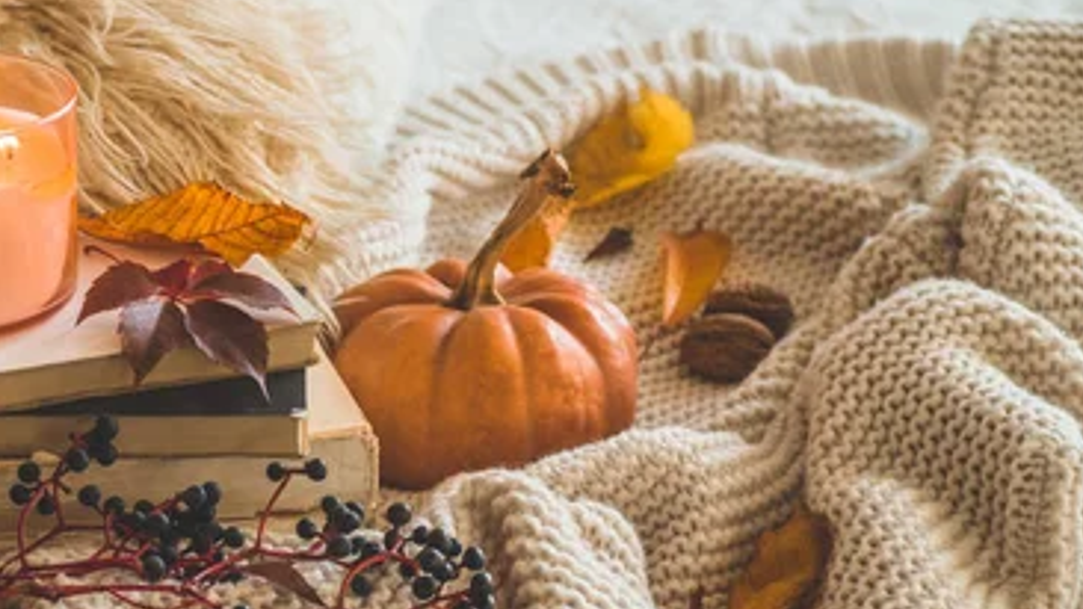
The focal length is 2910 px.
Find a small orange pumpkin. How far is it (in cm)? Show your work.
Pixel: (486, 356)
Edges: (356, 397), (622, 314)
Apparent size = sqrt((622 - 356)^2 + (397 - 314)^2) = 279 px
Real size: about 11.1 cm
Depth = focal length * real size / apparent size = 2910 * 11.1 / 279 = 115.8 cm
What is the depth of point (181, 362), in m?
1.04
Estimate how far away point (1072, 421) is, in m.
1.08
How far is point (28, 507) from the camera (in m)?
1.04
